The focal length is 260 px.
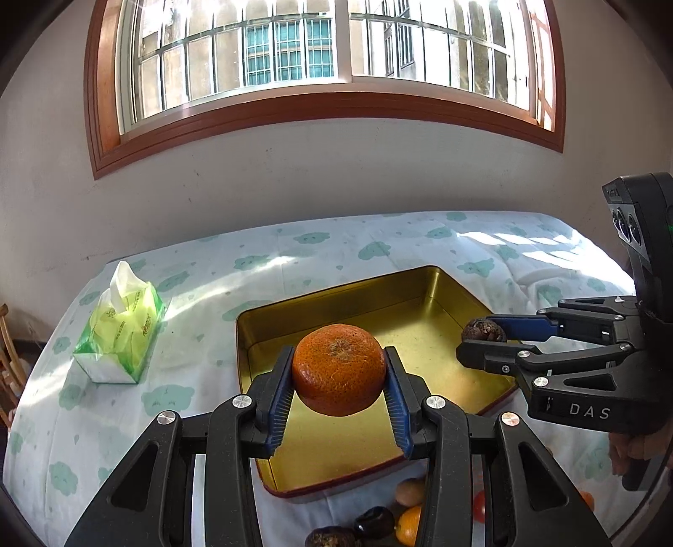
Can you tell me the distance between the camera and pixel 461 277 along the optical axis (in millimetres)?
355

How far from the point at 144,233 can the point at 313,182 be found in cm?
52.7

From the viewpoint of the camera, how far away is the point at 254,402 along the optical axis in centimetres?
7.7

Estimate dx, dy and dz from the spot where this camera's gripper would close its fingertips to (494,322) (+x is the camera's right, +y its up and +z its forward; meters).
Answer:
(0.109, 0.009, 0.025)

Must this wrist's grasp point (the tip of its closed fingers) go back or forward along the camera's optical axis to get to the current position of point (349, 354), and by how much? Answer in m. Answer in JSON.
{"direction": "back", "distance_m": 0.031}

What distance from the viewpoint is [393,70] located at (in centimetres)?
61.6

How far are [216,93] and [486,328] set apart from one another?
83.4cm

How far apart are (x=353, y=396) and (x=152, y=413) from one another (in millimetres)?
234

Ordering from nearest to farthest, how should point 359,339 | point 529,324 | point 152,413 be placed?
point 359,339 < point 529,324 < point 152,413

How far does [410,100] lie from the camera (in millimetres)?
492

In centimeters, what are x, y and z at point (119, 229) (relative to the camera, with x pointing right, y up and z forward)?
(-67.6, 17.3, 57.5)

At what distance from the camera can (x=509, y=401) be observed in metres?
0.19

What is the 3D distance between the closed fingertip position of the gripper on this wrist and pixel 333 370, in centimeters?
3.6

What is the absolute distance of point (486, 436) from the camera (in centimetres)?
6.2

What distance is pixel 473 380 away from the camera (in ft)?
0.72

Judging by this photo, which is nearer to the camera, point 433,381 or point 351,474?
point 351,474

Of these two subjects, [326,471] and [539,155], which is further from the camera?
[539,155]

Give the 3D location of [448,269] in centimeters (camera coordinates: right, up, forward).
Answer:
(17.1, 2.5, 37.7)

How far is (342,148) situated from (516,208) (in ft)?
2.00

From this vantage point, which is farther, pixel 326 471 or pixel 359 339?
pixel 326 471

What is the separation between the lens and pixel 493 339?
14.8cm

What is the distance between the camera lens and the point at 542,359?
93mm

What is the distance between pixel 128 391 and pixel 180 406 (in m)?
0.09

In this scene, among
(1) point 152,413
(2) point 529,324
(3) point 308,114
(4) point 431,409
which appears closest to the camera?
(4) point 431,409

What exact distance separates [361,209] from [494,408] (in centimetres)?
57.3

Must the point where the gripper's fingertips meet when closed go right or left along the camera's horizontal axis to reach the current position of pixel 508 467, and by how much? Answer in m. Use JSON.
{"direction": "right", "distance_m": 0.045}

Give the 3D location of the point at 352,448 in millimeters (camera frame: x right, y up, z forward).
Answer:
(11, -130, 177)
